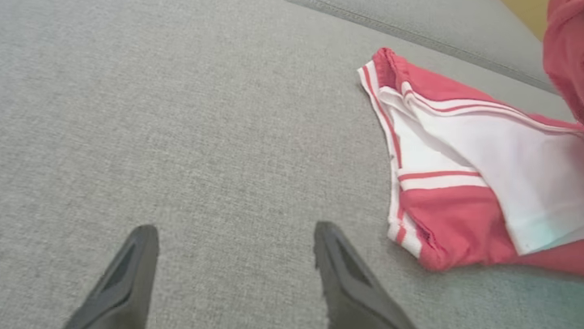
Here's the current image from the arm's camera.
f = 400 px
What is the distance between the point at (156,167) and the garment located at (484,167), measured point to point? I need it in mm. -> 180 mm.
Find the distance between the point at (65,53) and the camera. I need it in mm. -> 232 mm.
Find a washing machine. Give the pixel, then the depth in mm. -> Not in frame.
